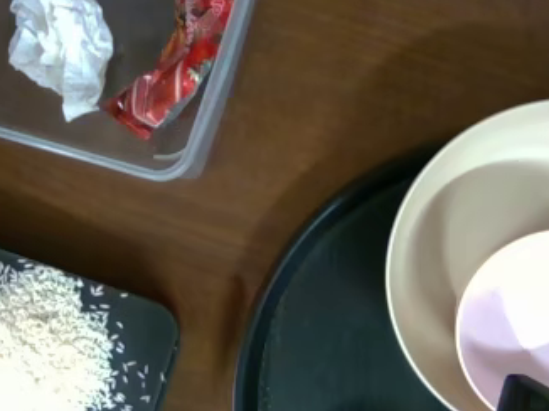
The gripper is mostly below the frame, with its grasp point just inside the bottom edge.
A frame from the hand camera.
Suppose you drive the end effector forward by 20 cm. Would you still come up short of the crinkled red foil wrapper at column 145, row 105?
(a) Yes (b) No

(a) Yes

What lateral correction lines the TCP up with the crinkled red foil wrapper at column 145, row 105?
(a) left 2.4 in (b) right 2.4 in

(a) left 2.4 in

